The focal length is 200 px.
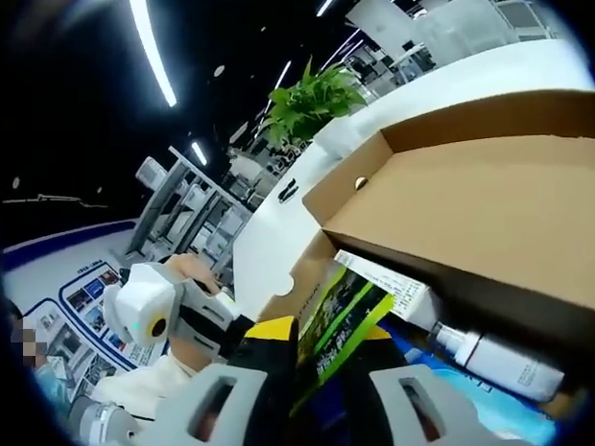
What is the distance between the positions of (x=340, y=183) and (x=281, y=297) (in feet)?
0.477

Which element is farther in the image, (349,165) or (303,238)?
(303,238)

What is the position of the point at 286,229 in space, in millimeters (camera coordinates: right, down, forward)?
(-36, 22, 660)

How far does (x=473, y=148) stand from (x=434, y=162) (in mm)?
45

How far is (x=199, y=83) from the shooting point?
2.294 m

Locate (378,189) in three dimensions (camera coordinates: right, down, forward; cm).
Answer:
(8.4, -3.6, 19.7)

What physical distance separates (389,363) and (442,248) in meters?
0.063

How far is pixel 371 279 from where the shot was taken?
14.7cm

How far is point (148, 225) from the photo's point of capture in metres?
2.043

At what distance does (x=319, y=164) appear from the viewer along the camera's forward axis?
90.3 cm

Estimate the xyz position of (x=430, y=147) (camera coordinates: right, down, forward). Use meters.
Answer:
(0.149, -0.088, 0.182)

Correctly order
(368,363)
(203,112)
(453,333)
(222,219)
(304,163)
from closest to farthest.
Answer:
1. (368,363)
2. (453,333)
3. (304,163)
4. (222,219)
5. (203,112)

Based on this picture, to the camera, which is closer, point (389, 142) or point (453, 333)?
point (453, 333)

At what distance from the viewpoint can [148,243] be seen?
2356mm

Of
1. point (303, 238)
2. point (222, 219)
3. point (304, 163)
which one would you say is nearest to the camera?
point (303, 238)

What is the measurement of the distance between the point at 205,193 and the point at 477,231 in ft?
8.445

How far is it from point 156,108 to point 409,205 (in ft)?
10.203

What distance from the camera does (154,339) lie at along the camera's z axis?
12.6cm

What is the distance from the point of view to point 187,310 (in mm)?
175

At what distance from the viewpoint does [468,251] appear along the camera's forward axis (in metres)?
0.070

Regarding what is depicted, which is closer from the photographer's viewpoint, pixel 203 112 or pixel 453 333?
pixel 453 333

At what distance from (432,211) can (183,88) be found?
3.265 m

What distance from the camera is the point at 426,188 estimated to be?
137 millimetres
